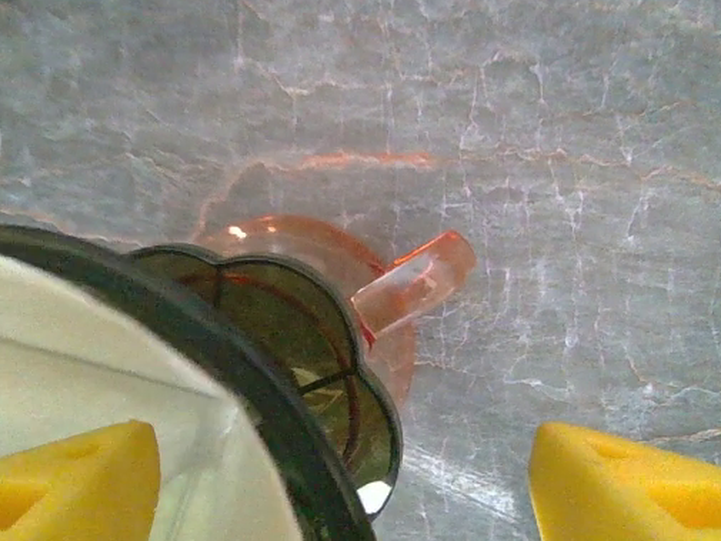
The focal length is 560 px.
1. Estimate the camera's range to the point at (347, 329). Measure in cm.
About 13.9 cm
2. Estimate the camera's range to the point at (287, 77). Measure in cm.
About 22.3 cm
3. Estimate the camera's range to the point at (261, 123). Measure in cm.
About 22.6 cm
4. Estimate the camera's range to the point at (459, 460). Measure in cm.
About 23.3 cm
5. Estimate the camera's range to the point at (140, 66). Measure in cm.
About 22.8 cm
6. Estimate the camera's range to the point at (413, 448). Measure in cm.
About 23.5 cm
